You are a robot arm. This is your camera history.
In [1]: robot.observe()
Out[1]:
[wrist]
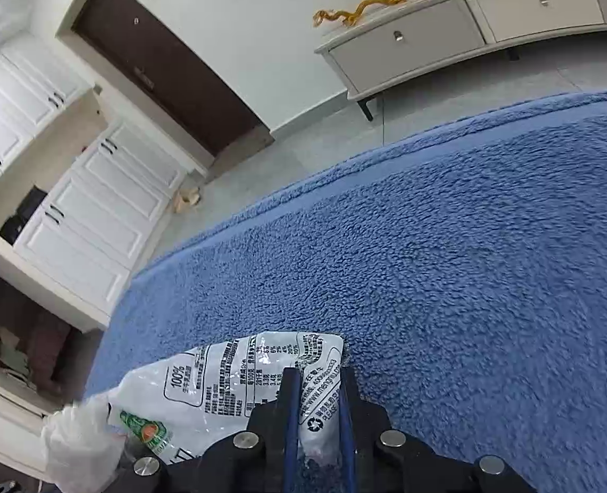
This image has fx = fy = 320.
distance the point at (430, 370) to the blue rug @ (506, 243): 64 mm
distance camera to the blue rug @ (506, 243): 121 mm
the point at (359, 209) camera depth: 195 mm
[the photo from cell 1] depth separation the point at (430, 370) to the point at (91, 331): 2211 mm
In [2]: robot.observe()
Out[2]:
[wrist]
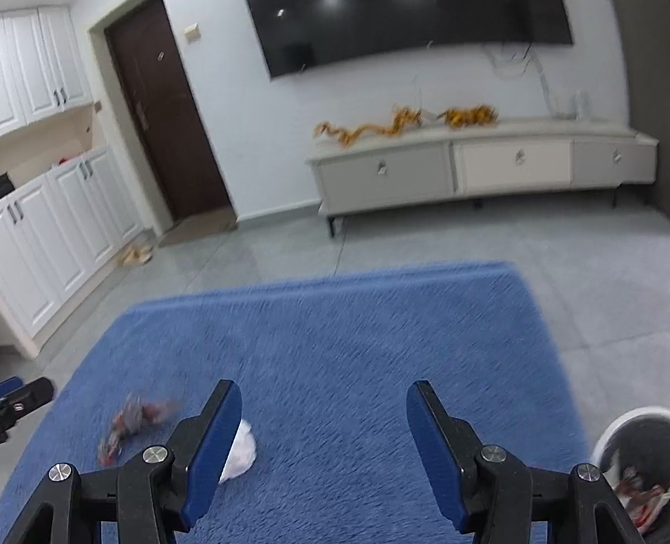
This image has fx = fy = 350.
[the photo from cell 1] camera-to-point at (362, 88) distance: 1238 mm
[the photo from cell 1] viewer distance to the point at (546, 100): 150 mm
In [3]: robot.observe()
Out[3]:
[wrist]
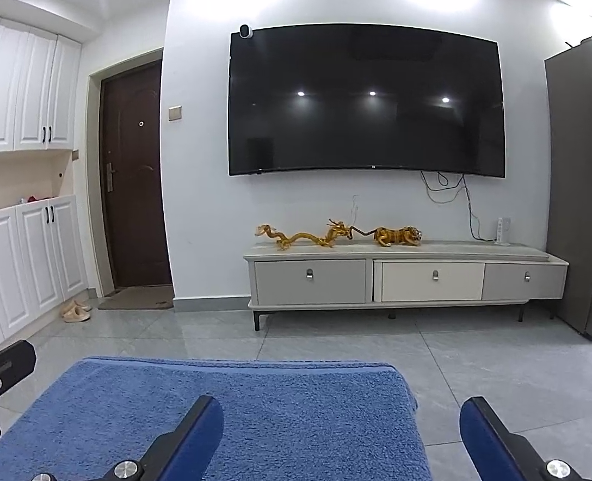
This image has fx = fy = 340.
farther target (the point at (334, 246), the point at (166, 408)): The point at (334, 246)
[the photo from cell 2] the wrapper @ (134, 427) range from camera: 270 mm
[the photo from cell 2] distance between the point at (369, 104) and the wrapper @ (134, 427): 1651 mm
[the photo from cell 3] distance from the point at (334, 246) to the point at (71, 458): 1575 mm
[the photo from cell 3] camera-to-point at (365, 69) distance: 1669 mm
